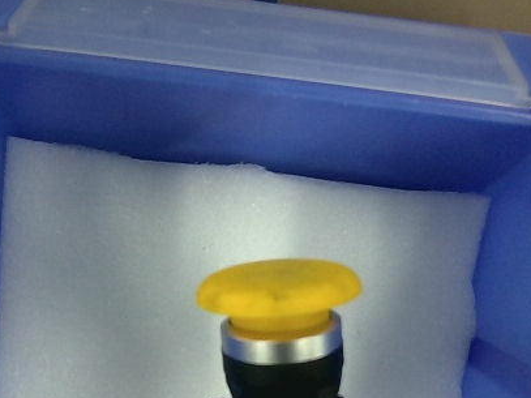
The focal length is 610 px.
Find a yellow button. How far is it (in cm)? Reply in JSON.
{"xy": [274, 299], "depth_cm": 14.2}
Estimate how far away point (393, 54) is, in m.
0.19
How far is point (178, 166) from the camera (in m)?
0.21
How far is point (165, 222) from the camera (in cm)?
21.5
